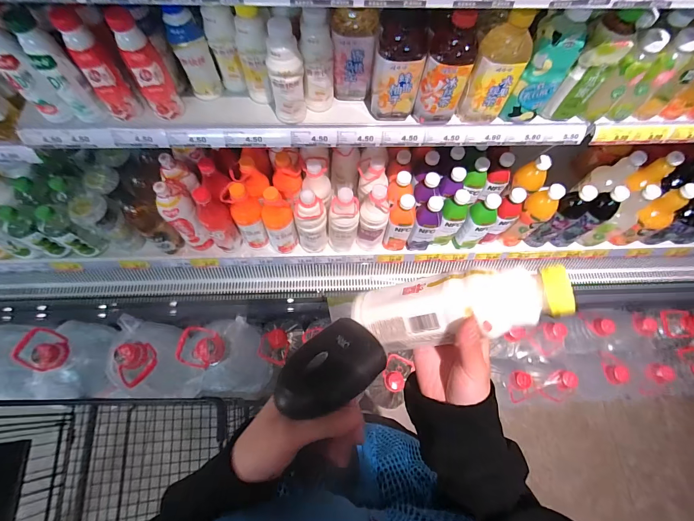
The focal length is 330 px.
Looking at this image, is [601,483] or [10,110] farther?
[601,483]

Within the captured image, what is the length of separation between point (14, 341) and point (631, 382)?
2.059 metres

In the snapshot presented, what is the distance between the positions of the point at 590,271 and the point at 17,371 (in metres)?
1.939

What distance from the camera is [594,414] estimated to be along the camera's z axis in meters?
1.349

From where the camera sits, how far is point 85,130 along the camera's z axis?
731 millimetres

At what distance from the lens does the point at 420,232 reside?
100.6 cm

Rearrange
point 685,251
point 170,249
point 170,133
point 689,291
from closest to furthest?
point 170,133, point 170,249, point 685,251, point 689,291

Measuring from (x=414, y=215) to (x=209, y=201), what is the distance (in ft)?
1.902

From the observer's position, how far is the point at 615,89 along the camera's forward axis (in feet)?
2.229

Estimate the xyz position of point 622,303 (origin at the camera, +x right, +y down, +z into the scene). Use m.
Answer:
(1.173, 0.185, 1.414)

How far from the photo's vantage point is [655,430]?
134.8cm

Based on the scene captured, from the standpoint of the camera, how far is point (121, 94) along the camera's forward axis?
2.212 ft

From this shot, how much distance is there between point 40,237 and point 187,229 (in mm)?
433

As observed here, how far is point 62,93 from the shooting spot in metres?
0.650

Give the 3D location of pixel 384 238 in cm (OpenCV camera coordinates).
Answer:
(12.3, -7.3, 108.9)

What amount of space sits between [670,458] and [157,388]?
192.4 centimetres

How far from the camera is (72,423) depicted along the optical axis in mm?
921

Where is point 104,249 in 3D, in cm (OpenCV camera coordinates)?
(-80.6, -3.5, 110.5)

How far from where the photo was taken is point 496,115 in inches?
28.93

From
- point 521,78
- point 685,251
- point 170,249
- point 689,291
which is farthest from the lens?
point 689,291

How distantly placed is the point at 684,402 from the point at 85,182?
2.302 m

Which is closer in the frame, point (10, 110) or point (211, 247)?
point (10, 110)

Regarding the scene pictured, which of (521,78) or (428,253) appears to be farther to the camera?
(428,253)
